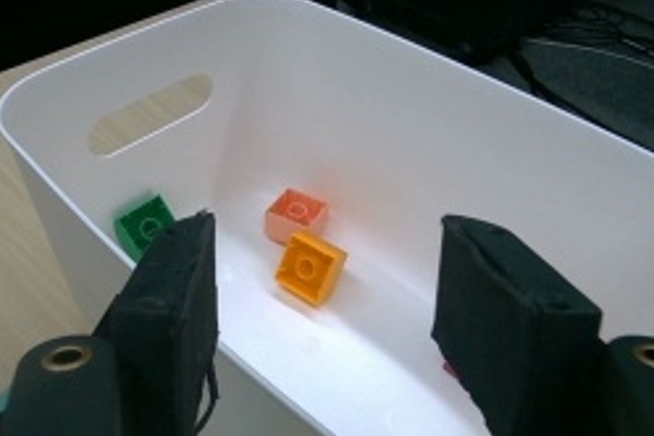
> Suppose a toy car drives from the white bin at pixel column 563, row 153 straight to the photo's right side. Does it have to cross the middle of the photo? Answer in JSON.
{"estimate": "no"}
> Would the centre of the photo get closer to the white bin at pixel column 563, row 153 if the white bin at pixel column 563, row 153 were nudged slightly leftward? Answer in JSON.
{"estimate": "yes"}
